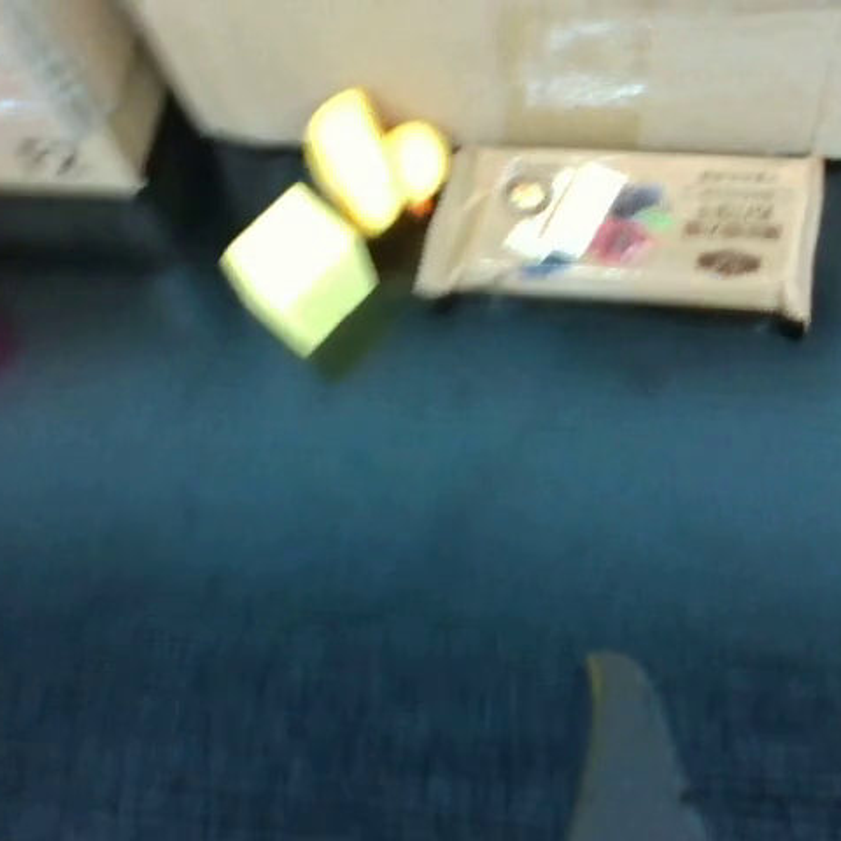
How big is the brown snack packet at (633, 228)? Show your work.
True size ~ 13.5 cm
Edges: (435, 213), (816, 242)
Apparent size = sqrt((816 - 435)**2 + (242 - 213)**2) = 382 px
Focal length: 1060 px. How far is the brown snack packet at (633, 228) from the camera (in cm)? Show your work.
Depth = focal length * true size / apparent size = 1060 * 13.5 / 382 = 37.5 cm
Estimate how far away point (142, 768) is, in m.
0.350
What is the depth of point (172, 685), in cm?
35.9
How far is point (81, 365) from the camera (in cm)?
42.1
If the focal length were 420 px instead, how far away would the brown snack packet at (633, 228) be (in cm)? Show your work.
Depth = focal length * true size / apparent size = 420 * 13.5 / 382 = 14.8 cm
